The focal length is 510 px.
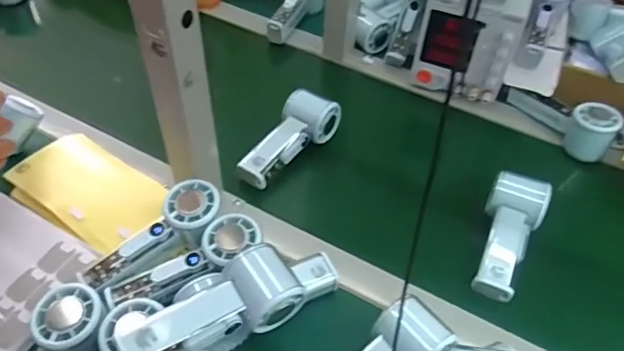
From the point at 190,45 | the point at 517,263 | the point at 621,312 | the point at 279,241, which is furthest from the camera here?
the point at 621,312

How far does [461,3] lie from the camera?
64.2cm

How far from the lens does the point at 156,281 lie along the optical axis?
1.603 ft

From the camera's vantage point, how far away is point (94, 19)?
99.3 cm

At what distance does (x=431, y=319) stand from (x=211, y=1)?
66.6 centimetres

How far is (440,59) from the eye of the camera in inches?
27.29

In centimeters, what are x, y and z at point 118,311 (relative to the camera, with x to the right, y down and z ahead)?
(-16.8, 11.7, 44.6)

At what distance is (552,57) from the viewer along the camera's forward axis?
720mm

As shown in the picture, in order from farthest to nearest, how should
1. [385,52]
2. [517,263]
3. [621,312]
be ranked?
[621,312] → [385,52] → [517,263]

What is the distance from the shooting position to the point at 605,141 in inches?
25.61

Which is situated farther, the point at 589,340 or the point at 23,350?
the point at 589,340

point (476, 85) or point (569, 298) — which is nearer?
point (476, 85)

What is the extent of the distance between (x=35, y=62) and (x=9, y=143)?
1.866ft

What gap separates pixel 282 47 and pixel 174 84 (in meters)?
0.410

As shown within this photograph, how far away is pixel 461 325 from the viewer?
0.521 metres

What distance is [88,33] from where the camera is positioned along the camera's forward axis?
100.3 centimetres

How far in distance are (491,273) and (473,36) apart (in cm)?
32.0

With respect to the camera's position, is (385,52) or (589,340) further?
(589,340)

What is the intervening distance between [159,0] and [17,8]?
0.685 m

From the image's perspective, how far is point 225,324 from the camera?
1.382 feet

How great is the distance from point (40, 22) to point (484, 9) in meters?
0.791

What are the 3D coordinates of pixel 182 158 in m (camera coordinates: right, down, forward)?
(-0.133, -0.018, 0.525)

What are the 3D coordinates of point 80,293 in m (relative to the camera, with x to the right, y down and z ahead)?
(-0.205, 0.105, 0.459)
